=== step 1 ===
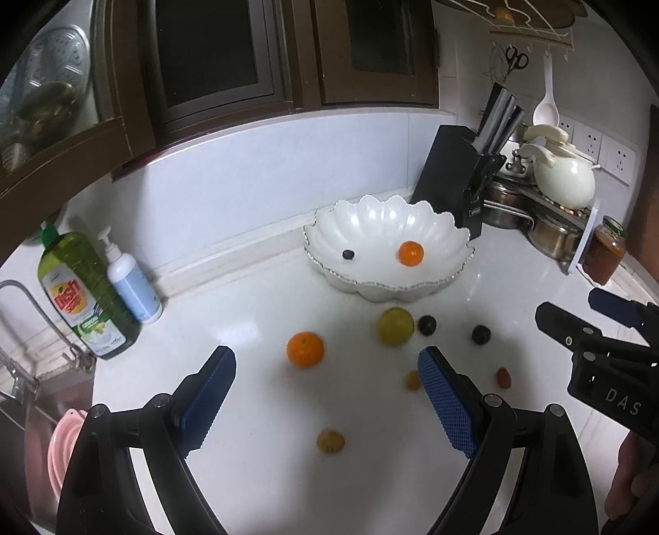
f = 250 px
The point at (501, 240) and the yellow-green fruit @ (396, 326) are 39 centimetres apart.
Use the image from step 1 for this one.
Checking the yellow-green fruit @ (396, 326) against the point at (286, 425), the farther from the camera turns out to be the yellow-green fruit @ (396, 326).
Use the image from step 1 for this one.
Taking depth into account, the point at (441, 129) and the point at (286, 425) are 53 centimetres apart.
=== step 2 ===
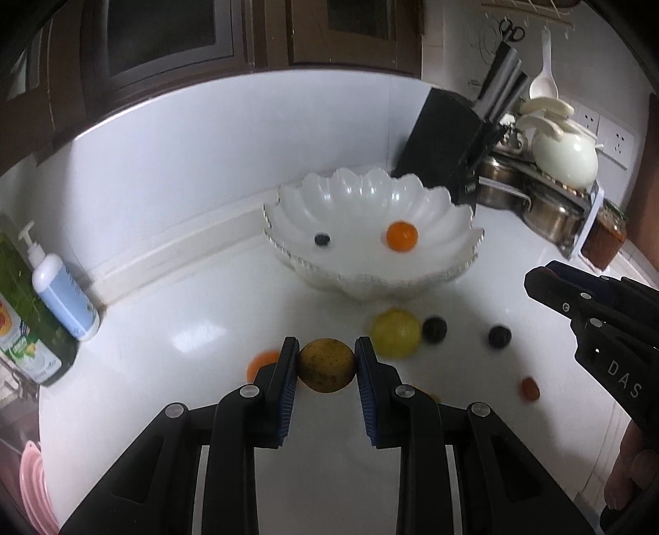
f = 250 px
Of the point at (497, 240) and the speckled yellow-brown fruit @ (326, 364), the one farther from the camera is the point at (497, 240).
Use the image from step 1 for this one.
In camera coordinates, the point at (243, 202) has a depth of 42 centimetres.
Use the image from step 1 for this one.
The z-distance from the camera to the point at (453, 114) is 51 centimetres.
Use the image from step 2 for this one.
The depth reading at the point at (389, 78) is 36 centimetres.
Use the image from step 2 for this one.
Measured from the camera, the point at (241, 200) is 36 centimetres away.
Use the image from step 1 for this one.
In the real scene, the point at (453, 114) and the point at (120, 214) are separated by 78 centimetres, point to point.
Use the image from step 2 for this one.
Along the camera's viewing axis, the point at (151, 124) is 21 centimetres out.
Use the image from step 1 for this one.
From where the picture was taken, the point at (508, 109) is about 26 centimetres away.
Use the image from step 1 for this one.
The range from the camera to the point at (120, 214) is 31 centimetres.
